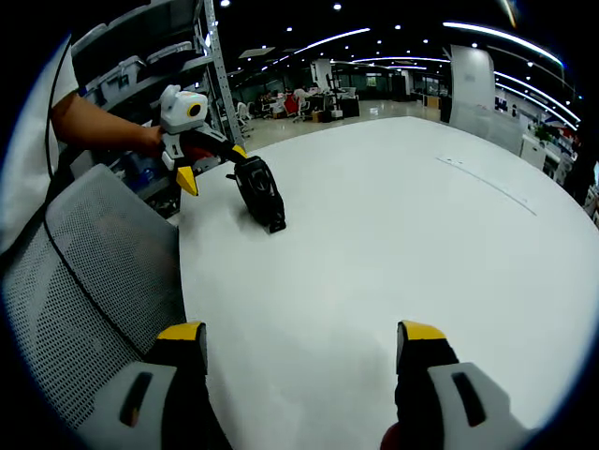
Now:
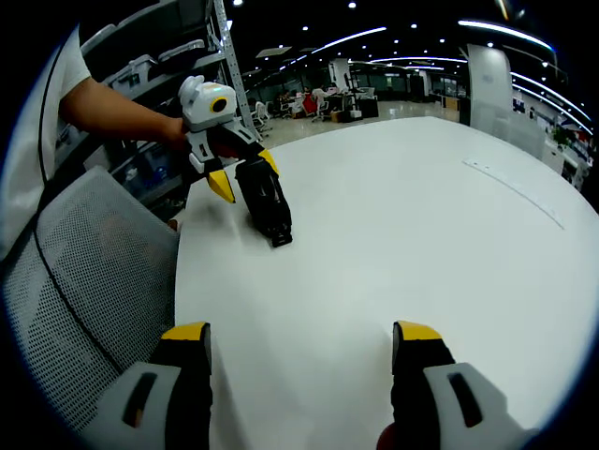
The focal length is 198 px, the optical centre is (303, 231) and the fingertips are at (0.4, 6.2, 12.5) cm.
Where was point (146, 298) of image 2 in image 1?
[152, 290]
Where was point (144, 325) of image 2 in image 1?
[153, 314]
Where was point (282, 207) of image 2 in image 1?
[276, 200]
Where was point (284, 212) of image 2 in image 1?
[278, 204]
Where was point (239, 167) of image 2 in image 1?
[237, 166]
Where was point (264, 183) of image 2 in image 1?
[262, 179]
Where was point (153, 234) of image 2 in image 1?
[153, 228]
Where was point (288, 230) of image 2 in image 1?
[282, 218]
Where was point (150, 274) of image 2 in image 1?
[154, 266]
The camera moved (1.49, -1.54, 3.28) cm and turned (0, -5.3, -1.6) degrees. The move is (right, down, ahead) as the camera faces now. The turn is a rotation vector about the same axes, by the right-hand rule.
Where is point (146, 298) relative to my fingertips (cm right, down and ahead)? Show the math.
In image 1: (152, 290)
Lens distortion: too large to triangulate
Depth: about 16.8 cm
Right of the camera: about -18.3 cm
Down from the camera: about 7.8 cm
From the fingertips = (right, down, depth) - fingertips = (-18.3, 7.8, 16.8) - (0.4, 6.2, 12.5) = (-18.7, 1.6, 4.3) cm
Is that point where the fingertips would close? no
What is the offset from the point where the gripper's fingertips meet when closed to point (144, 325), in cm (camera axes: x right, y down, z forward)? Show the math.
In image 1: (153, 314)
Lens distortion: too large to triangulate
Depth: about 14.2 cm
Right of the camera: about -16.9 cm
Down from the camera: about 10.0 cm
From the fingertips = (right, down, depth) - fingertips = (-16.9, 10.0, 14.2) - (0.4, 6.2, 12.5) = (-17.3, 3.8, 1.7) cm
Is that point where the fingertips would close? no
